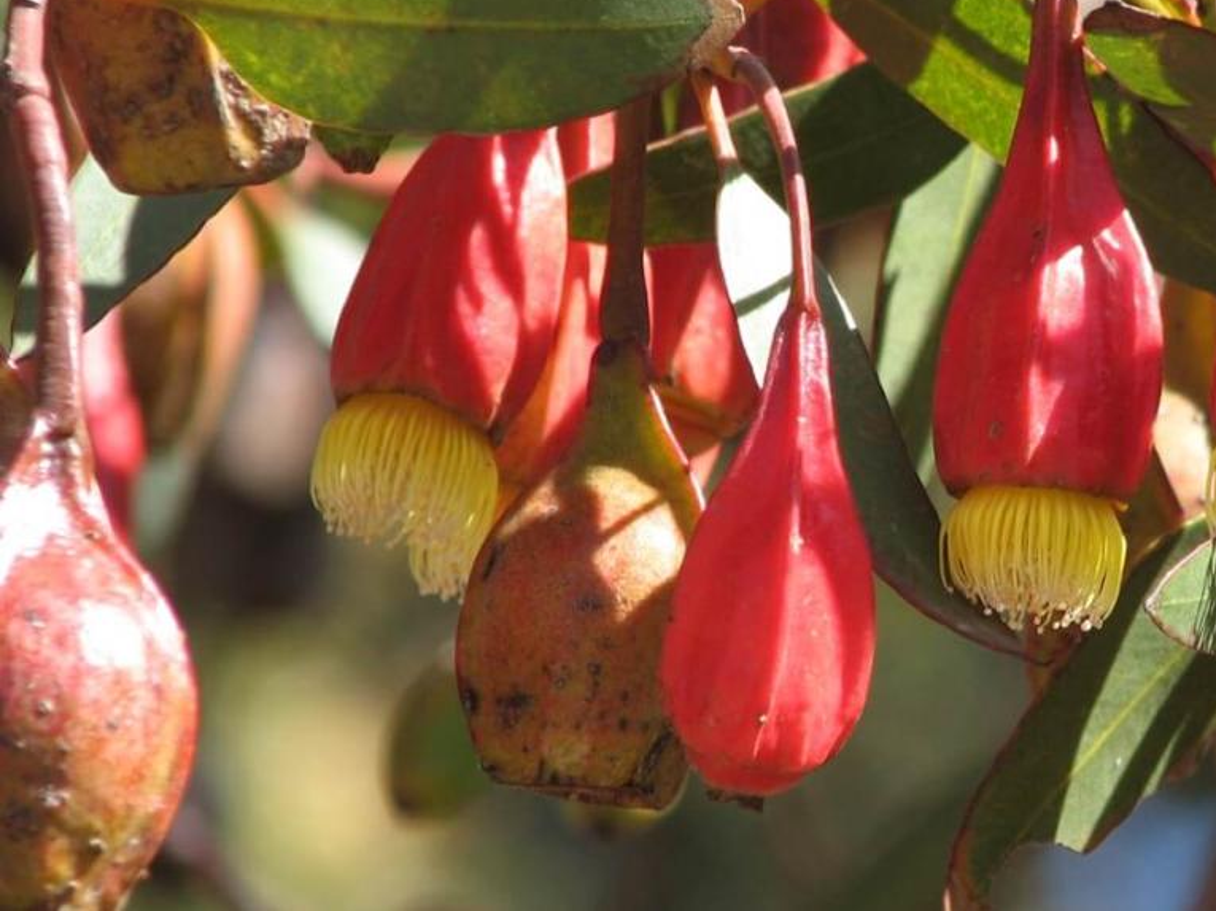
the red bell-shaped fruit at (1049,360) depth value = 32 cm
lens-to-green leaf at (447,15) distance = 32 cm
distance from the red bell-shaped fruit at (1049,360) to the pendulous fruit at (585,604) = 5 cm
